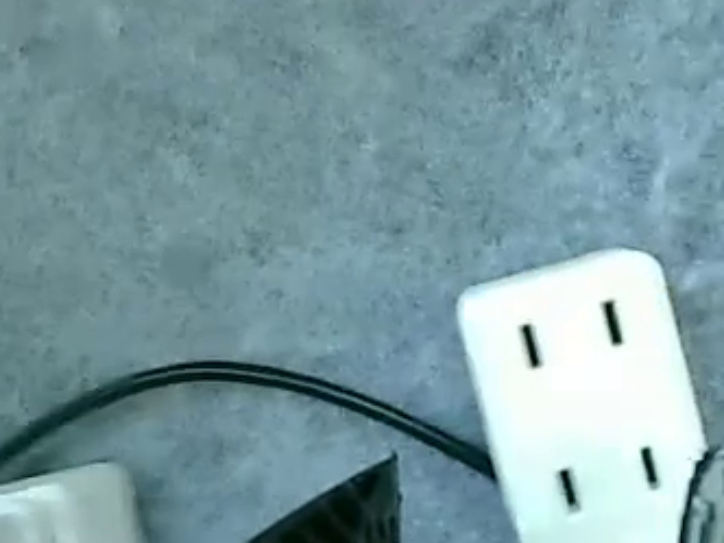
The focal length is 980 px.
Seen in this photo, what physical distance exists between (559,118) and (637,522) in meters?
0.065

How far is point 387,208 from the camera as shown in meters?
0.169

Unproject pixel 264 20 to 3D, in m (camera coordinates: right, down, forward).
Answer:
(-0.016, -0.043, 0.176)

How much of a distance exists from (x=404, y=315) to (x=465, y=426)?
0.85 inches

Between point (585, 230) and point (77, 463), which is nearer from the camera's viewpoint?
point (585, 230)

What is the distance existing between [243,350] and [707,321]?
0.265 ft

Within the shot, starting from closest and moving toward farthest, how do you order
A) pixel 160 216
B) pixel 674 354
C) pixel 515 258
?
pixel 674 354 < pixel 515 258 < pixel 160 216

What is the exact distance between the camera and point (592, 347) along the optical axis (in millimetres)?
143

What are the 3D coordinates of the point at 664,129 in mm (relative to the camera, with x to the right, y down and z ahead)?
(47, -22, 153)

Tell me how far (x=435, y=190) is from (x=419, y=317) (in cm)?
2.1

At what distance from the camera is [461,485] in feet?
0.543

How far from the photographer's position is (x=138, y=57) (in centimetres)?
18.4

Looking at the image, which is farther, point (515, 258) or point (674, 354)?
point (515, 258)

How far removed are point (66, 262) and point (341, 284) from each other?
54mm

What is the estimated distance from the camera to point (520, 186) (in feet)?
0.529

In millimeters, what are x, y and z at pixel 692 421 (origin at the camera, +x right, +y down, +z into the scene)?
(48, 22, 140)

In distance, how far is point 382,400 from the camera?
6.69 inches

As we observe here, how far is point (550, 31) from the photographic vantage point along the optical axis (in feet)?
0.522

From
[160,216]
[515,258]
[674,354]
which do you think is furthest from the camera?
[160,216]

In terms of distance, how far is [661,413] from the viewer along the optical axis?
140 mm

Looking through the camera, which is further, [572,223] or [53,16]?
[53,16]

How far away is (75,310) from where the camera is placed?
0.190 metres
